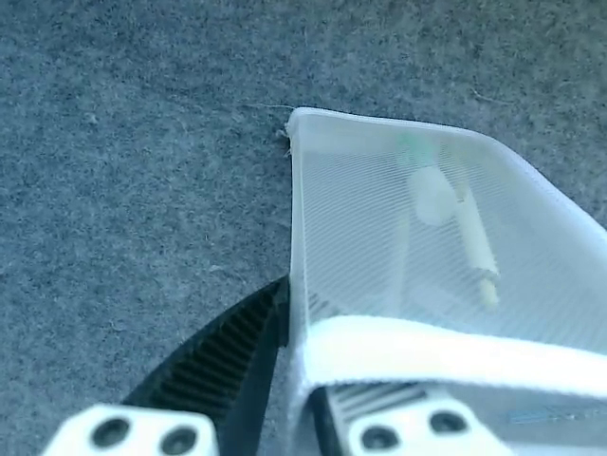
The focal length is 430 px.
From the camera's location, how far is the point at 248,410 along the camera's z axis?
3.61 inches

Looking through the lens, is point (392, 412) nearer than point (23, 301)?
Yes

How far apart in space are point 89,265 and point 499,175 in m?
0.26

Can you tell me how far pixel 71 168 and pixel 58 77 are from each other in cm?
5.8

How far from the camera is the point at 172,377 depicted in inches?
3.49

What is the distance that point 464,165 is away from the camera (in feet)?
0.86

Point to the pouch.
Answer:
(428, 237)

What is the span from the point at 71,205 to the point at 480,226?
25.1 centimetres

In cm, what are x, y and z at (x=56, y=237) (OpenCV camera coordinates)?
(-16.0, 0.7, 28.1)

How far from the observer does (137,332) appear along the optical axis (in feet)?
0.93

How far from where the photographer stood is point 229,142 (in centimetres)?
27.7

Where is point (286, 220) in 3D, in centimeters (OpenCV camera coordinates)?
(-1.0, -0.4, 27.9)

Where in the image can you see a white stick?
[475,247]

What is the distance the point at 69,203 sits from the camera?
28.0 cm

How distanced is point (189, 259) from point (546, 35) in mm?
270

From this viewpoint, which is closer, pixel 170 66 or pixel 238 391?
pixel 238 391

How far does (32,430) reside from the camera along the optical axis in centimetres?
28.8

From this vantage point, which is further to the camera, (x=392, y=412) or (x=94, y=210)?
(x=94, y=210)

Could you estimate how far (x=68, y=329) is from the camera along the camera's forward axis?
28.5 centimetres
